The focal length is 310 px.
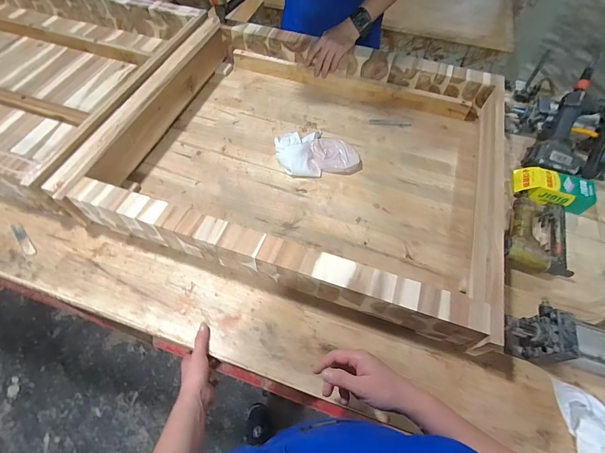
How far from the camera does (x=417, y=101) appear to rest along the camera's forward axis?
0.854 meters

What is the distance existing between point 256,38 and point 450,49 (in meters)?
1.098

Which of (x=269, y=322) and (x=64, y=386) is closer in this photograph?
(x=269, y=322)

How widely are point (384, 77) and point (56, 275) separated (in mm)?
904

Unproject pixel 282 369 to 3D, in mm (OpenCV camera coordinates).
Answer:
(-34, 247, 542)

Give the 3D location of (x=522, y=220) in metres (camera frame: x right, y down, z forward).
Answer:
(0.473, -0.014, 0.674)

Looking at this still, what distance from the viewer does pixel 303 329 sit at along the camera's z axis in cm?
57.9

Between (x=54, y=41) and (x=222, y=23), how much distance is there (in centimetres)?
51.6

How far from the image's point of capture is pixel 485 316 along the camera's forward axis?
49.5 cm

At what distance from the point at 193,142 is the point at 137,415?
1064 mm

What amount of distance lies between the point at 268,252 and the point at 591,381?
0.606m

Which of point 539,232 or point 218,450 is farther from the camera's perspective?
point 218,450

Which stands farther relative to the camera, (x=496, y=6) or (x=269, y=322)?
(x=496, y=6)

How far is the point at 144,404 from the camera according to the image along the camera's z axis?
47.69 inches

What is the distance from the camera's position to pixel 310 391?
523mm

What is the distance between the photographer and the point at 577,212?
0.714 m

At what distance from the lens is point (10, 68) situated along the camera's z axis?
3.020ft

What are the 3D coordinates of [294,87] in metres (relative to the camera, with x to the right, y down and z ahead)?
(-0.025, -0.411, 0.929)

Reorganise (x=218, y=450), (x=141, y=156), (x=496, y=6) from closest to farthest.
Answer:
(x=141, y=156) → (x=218, y=450) → (x=496, y=6)

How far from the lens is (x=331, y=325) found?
0.583 meters

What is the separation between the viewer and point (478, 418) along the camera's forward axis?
514mm

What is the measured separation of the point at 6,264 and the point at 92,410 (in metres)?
0.865

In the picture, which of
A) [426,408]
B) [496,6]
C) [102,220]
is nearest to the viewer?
[426,408]
